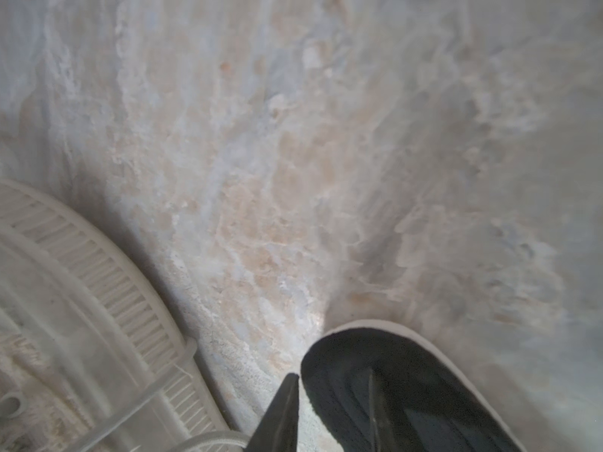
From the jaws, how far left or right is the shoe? That's 3.5 cm to the right.
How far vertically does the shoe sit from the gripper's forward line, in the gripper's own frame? I'd say 0.5 cm down.
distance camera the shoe It's roughly 9.0 cm from the lens.
